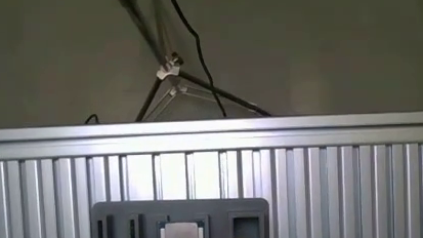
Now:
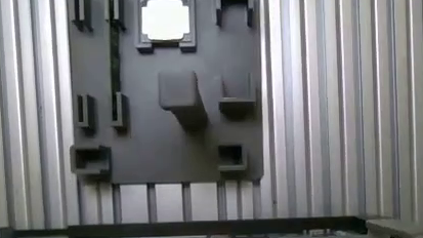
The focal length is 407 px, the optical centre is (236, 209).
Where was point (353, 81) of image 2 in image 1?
out of view
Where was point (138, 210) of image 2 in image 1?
out of view
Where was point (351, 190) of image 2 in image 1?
out of view
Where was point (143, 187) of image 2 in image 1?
out of view
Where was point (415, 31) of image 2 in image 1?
out of view
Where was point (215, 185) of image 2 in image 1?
out of view
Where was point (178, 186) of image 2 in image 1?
out of view
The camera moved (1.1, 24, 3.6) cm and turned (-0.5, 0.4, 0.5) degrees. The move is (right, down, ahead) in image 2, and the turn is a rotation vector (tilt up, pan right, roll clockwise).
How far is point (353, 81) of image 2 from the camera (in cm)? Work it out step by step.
Same point in image 1: out of view, so can't triangulate
Estimated depth ~ 47.0 cm
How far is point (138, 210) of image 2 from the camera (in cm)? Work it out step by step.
Same point in image 1: out of view, so can't triangulate
Estimated depth ~ 45.5 cm
